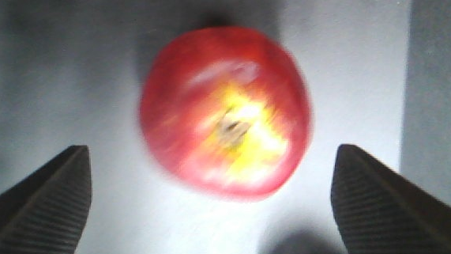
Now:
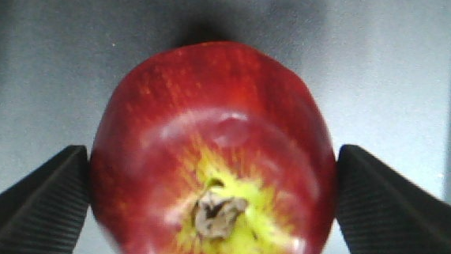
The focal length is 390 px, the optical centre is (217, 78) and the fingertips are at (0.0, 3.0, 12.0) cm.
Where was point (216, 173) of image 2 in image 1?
[233, 101]
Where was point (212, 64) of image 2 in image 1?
[231, 36]
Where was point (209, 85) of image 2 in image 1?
[230, 48]
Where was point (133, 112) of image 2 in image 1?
[176, 64]
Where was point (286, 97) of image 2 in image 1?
[279, 60]
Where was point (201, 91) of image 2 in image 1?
[224, 51]
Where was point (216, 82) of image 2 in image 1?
[234, 46]
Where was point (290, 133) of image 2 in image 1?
[282, 78]
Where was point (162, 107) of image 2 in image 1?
[197, 60]
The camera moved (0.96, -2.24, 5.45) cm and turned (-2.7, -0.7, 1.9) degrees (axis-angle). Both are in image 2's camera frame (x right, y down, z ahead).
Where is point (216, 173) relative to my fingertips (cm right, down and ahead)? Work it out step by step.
In image 1: (233, 101)
Lens distortion: small
Corrected for the turn = (233, 101) rotated by (2.7, 0.7, -1.9) degrees = (238, 82)
Disparity in y = 82 - 173 = -91 px
Pixels from centre = 82 - 78 = 4 px
Depth = (focal length × move down - pixels from centre × move ahead) / disparity = (390 × (-2.24) - 4 × 5.45) / (-91) = (-873.6 - 21.8) / (-91) = -895.4 / (-91) = 9.8 cm
Right of the camera = (x - centre x) × depth / focal length = (216 - 217) × 9.8 / 390 = 0.0 cm
Down from the camera = (y - centre y) × depth / focal length = (173 - 78) × 9.8 / 390 = 2.4 cm
From the fingertips = (right, down, depth) - fingertips = (0.0, 2.4, 9.8) - (0.0, 3.0, 12.0) = (0.0, -0.6, -2.2) cm
Would the fingertips close on that exact spot? maybe
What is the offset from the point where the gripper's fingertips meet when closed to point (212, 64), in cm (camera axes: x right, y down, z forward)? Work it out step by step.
In image 1: (231, 36)
Lens distortion: small
Corrected for the turn = (231, 36) rotated by (2.7, 0.7, -1.9) degrees = (234, 17)
Disparity in y = 17 - 64 = -47 px
Pixels from centre = 17 - 78 = -61 px
Depth = (focal length × move down - pixels from centre × move ahead) / disparity = (390 × (-2.24) - (-61) × 5.45) / (-47) = (-873.6 - (-332.45)) / (-47) = -541.15 / (-47) = 11.5 cm
Right of the camera = (x - centre x) × depth / focal length = (212 - 217) × 11.5 / 390 = -0.1 cm
Down from the camera = (y - centre y) × depth / focal length = (64 - 78) × 11.5 / 390 = -0.4 cm
From the fingertips = (right, down, depth) - fingertips = (-0.1, -0.4, 11.5) - (0.0, 3.0, 12.0) = (-0.1, -3.4, -0.5) cm
Would the fingertips close on that exact spot? no
